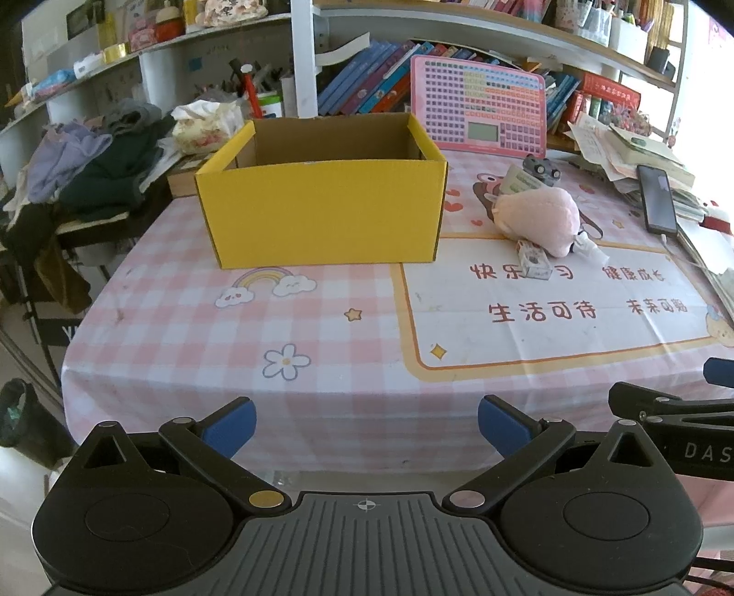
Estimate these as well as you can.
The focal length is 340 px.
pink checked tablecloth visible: Yes
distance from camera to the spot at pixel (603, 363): 273 mm
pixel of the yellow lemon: Can't see any yellow lemon
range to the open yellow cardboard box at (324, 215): 326 mm
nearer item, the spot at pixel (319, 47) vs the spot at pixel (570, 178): The spot at pixel (570, 178)
